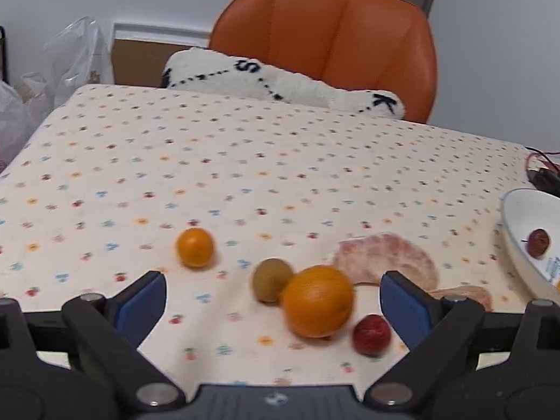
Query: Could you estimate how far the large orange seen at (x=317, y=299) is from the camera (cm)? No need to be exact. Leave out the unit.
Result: 21
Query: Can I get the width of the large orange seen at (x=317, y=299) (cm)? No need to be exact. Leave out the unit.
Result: 4
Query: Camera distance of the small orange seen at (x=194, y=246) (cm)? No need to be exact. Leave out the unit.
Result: 25
